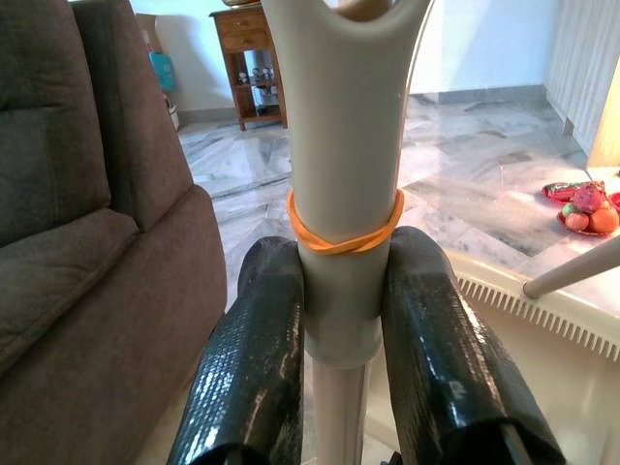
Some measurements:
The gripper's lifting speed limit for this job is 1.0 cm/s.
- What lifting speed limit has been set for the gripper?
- 1.0 cm/s
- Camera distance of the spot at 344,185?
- Roughly 69 mm.
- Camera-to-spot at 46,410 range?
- Roughly 548 mm.
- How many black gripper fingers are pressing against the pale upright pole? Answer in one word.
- Two
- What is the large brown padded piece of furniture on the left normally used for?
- Sitting on
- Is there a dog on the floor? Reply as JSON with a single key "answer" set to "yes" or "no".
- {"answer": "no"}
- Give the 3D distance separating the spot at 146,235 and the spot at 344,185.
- Roughly 776 mm.
